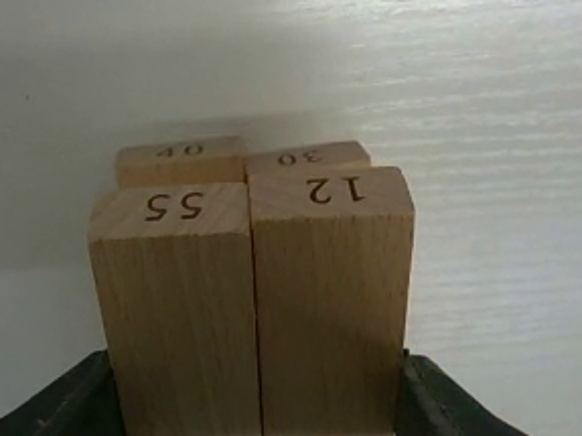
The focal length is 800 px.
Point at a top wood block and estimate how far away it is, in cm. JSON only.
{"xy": [187, 161], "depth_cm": 14.9}
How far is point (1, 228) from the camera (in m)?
0.166
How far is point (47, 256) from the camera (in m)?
0.169
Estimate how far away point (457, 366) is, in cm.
19.2
